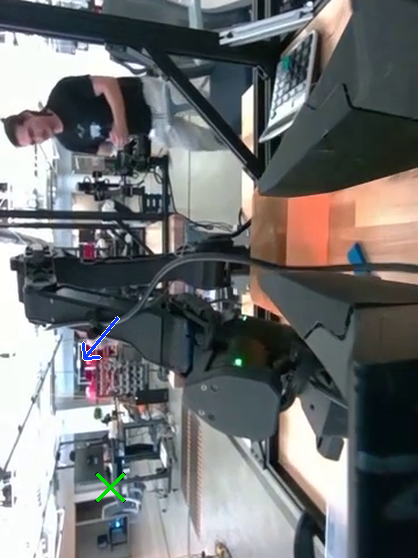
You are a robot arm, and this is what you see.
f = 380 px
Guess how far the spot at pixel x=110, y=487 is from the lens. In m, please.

4.99

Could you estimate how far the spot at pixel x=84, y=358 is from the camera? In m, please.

4.95

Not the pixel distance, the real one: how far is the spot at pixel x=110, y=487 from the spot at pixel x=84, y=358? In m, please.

1.71

